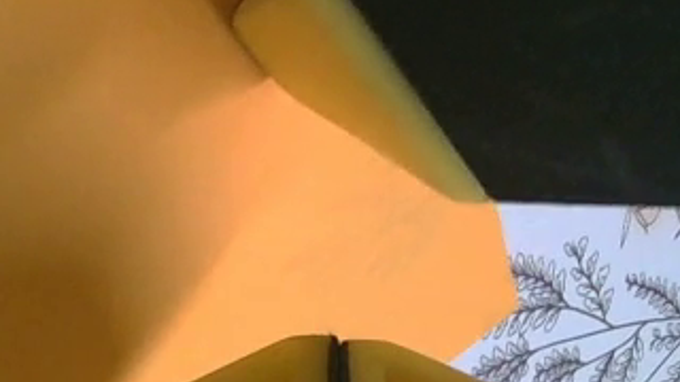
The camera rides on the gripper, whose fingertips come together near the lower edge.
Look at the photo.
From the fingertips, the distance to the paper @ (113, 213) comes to 4 centimeters.
